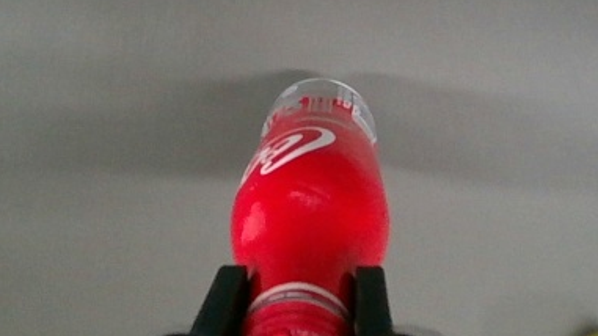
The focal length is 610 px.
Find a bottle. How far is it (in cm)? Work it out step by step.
Location: (311, 214)
Edge pixels: (242, 264), (377, 265)
Span in pixels = sqrt((377 - 242)^2 + (265 - 264)^2) = 135 px
Real span: about 3.3 cm
Depth = focal length * real span / span in pixels = 610 * 3.3 / 135 = 14.9 cm
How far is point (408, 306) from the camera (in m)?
0.38
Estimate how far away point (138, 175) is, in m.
0.35
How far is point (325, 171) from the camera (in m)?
0.16
